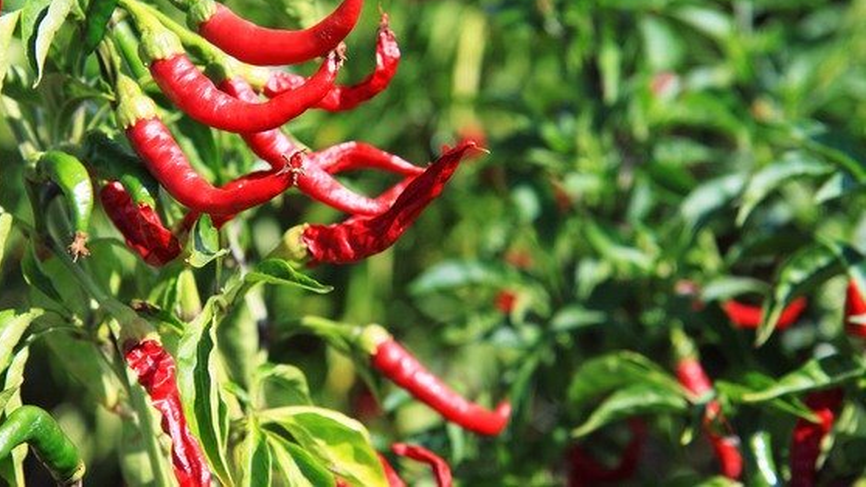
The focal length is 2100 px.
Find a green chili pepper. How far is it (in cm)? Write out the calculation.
Position in the image: (72, 193)
Endpoints: (58, 151), (89, 253)
Size in pixels = √((89 − 58)² + (253 − 151)²) = 107 px
True size ≈ 3.6 cm
Distance from the camera = focal length × true size ÷ size in pixels = 2100 × 3.6 ÷ 107 = 70.7 cm
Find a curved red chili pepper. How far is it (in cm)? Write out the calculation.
Position in the image: (326, 165)
Endpoints: (222, 86), (394, 199)
Size in pixels = √((394 − 222)² + (199 − 86)²) = 206 px
True size ≈ 7.4 cm
Distance from the camera = focal length × true size ÷ size in pixels = 2100 × 7.4 ÷ 206 = 75.4 cm
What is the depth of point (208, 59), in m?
0.74
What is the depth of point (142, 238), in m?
0.73
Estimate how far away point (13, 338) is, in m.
0.74
